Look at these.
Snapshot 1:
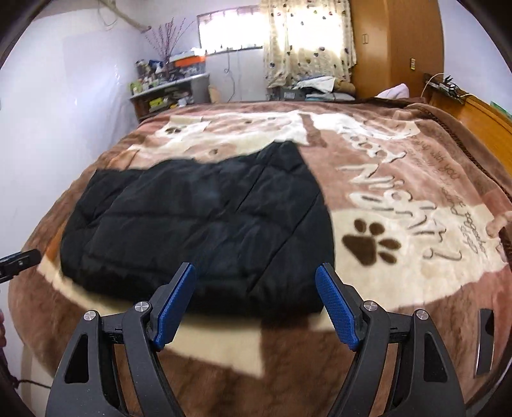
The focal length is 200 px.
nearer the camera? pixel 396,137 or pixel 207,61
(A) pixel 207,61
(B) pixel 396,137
B
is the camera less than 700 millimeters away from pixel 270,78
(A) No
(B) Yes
A
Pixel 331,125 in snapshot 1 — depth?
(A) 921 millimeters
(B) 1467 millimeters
A
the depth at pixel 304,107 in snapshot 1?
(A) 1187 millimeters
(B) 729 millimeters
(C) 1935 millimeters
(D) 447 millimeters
A
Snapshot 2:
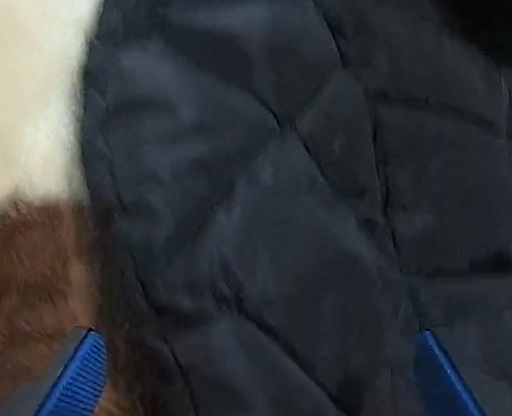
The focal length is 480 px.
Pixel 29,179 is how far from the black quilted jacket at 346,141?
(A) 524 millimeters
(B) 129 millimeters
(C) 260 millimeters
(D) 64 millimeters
B
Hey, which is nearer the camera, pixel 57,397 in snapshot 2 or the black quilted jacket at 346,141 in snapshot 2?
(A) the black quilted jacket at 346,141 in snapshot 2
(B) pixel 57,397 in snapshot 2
B
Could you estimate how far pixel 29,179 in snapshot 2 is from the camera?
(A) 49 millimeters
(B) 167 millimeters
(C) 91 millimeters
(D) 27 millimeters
B
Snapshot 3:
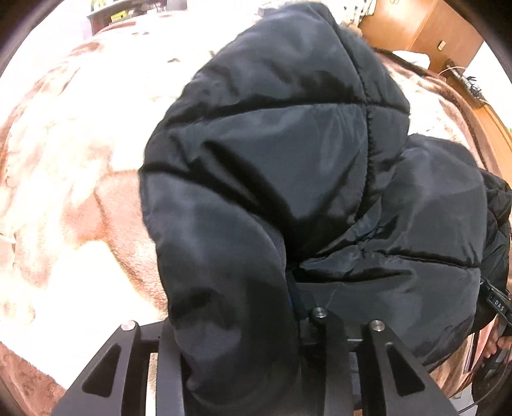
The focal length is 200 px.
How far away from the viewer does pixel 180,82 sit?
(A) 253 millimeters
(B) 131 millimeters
A
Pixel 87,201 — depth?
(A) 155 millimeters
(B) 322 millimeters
A
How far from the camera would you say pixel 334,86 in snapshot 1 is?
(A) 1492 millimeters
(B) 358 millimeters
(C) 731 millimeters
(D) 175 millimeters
A
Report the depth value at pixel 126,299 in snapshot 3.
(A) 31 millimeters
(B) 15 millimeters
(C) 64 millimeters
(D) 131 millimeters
D
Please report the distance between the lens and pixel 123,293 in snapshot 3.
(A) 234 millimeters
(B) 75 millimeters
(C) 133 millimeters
C
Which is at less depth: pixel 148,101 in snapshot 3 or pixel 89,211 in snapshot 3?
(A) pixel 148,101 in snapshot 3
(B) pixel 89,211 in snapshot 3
B
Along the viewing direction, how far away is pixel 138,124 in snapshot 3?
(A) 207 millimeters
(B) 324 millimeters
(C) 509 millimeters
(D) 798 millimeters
A
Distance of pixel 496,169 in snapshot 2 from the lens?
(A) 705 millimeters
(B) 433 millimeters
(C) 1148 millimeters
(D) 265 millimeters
D
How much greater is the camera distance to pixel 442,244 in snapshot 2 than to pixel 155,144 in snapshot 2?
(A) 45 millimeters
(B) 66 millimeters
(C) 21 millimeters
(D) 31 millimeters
B
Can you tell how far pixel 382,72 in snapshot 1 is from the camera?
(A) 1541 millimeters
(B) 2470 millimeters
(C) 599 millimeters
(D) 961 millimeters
D
